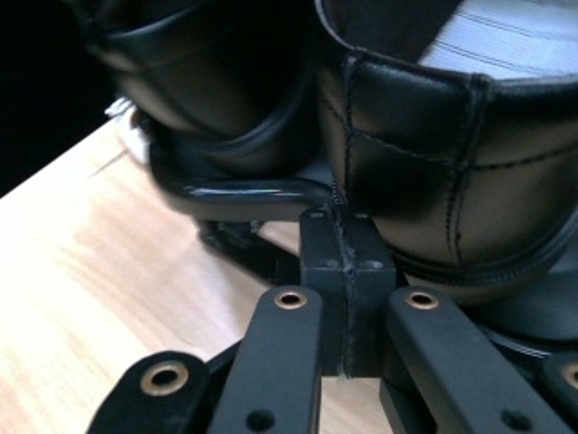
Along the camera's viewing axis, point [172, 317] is 0.290 m out.
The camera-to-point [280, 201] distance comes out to 0.192 m.
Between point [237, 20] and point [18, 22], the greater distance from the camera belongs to point [18, 22].
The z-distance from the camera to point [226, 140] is 0.179 m.
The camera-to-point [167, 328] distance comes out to 0.285 m.
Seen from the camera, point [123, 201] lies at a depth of 0.383 m.
